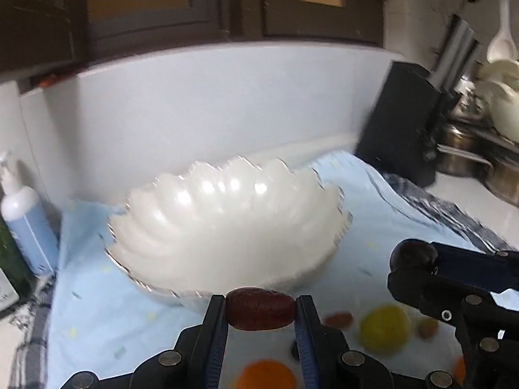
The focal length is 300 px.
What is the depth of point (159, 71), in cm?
35.7
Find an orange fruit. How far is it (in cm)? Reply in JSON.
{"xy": [267, 387], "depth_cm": 19.8}
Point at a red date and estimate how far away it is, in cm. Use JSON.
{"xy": [260, 309], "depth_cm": 11.5}
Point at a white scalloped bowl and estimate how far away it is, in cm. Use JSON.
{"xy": [226, 219], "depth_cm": 42.8}
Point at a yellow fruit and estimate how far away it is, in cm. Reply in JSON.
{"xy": [384, 327], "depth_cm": 22.9}
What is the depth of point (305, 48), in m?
0.449
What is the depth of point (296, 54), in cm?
44.8
